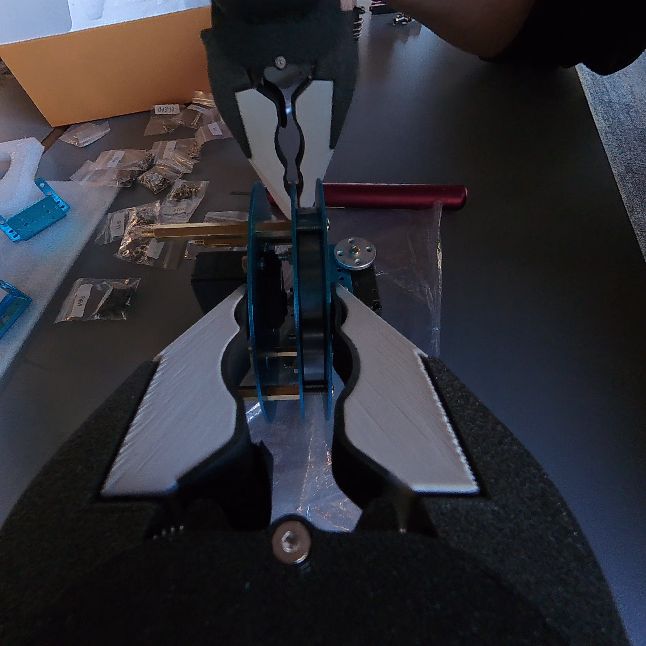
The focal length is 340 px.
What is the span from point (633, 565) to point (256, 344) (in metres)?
0.203

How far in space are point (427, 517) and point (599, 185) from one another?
35.1 centimetres

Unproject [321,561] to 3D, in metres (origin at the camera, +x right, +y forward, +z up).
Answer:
(-0.001, 0.050, -0.035)

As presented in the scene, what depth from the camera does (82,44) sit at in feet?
1.106

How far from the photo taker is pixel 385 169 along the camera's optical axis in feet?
1.068

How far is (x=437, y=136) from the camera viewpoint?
1.143 feet

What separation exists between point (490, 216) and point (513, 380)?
0.465 ft

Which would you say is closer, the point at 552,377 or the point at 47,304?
the point at 552,377

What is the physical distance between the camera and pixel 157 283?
266 mm

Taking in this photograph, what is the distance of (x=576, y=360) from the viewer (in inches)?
8.83

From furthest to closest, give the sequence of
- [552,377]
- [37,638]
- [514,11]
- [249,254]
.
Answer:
[514,11], [552,377], [249,254], [37,638]

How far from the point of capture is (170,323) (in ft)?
0.810

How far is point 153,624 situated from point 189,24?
1.558 feet

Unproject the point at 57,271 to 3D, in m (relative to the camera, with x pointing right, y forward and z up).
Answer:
(-0.227, 0.273, 0.044)

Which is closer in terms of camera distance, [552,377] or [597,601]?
[597,601]

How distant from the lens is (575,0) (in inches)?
12.52

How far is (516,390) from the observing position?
216 mm

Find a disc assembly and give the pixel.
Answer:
(288, 310)

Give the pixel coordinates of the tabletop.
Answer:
(506, 221)
